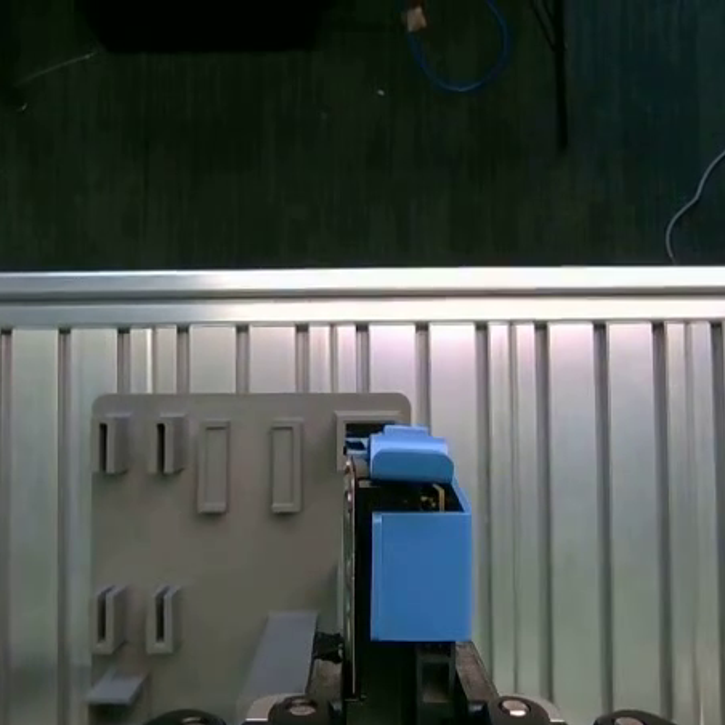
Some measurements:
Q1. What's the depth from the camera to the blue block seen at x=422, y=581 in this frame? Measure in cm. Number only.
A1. 11.9

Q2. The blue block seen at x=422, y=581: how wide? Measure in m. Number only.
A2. 0.018

